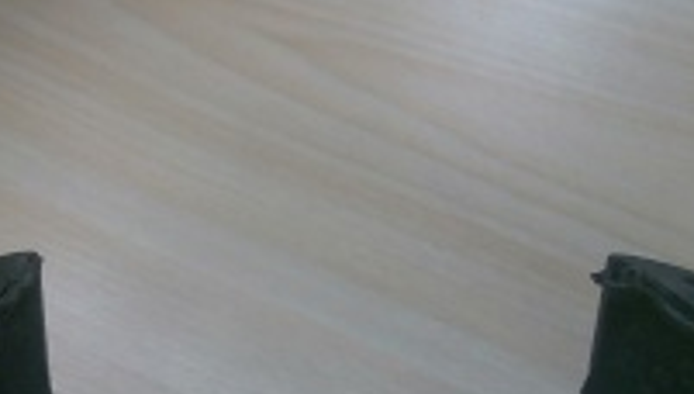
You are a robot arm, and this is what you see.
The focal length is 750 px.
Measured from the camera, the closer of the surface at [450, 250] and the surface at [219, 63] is the surface at [450, 250].
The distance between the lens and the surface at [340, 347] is 5.1 in.
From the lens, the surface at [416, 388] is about 5.0 in away.
